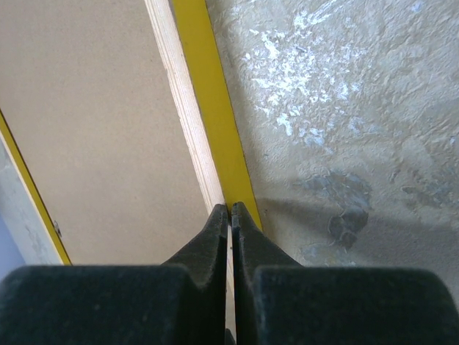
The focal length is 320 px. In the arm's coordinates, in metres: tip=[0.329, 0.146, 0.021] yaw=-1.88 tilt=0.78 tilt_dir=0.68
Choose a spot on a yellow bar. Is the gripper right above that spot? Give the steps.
Yellow bar: pixel (194, 29)
Where the gripper would land: (251, 194)
Offset right in the picture ≈ -0.026 m
Offset up in the picture ≈ 0.076 m
Picture right, in the arm's axes = (cos(yaw), sin(yaw)) = (cos(-1.88), sin(-1.88)) = (-0.304, -0.953)
Picture up, in the arm's axes = (-sin(yaw), cos(yaw)) = (0.953, -0.304)
Move = offset right · picture right + offset up · picture up = -0.026 · (-0.304, -0.953) + 0.076 · (0.953, -0.304) = (0.080, 0.002) m
Target = tip + move = (0.329, 0.146) + (0.080, 0.002) = (0.409, 0.148) m
Length of the move = √(0.080² + 0.002²) = 0.080 m
Lined up (within 0.02 m)? 0.080 ≥ 0.02, so no
